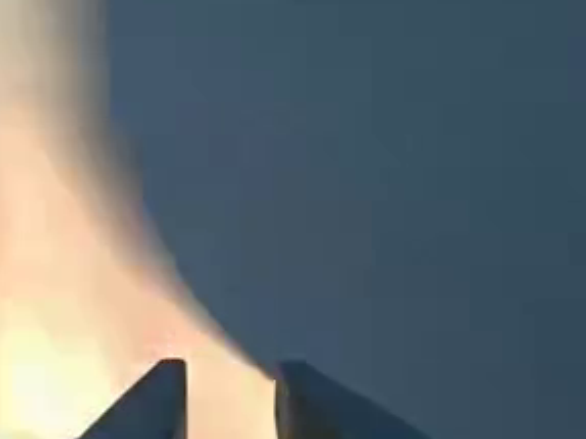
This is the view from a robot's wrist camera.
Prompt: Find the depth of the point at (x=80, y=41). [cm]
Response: roughly 27.0 cm

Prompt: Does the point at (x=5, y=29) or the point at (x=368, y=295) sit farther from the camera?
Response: the point at (x=5, y=29)

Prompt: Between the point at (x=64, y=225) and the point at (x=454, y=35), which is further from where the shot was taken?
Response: the point at (x=64, y=225)

